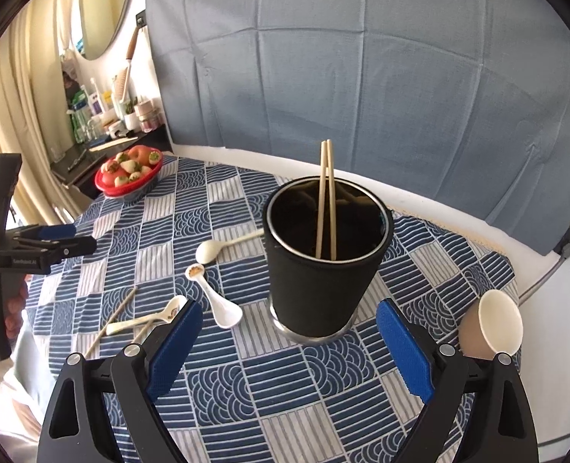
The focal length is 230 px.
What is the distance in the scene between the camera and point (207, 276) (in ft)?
1.084

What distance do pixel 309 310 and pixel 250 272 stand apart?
0.150 meters

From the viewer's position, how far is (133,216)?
427mm

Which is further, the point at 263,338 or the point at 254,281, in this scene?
the point at 254,281

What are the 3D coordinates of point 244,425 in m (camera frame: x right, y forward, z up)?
(-0.045, 0.189, -0.214)

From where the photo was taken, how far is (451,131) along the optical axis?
31.5 centimetres

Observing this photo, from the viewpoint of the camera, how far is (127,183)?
0.405m

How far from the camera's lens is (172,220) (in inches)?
16.31

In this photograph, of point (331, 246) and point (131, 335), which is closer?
point (331, 246)

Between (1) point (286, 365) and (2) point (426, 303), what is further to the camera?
(2) point (426, 303)

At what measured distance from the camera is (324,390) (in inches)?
8.57

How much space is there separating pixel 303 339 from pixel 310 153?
0.394m

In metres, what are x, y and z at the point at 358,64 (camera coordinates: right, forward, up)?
(0.128, 0.319, 0.296)

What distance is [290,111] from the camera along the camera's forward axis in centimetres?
44.8

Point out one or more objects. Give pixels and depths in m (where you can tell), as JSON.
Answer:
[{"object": "blue patterned tablecloth", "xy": [226, 381], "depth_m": 0.227}, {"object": "beige mug", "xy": [492, 329]}, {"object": "tall black cup", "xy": [327, 259]}]

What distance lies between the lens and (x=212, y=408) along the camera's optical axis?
20.1 cm

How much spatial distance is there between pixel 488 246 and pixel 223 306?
509mm

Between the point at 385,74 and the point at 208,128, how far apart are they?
0.468 m
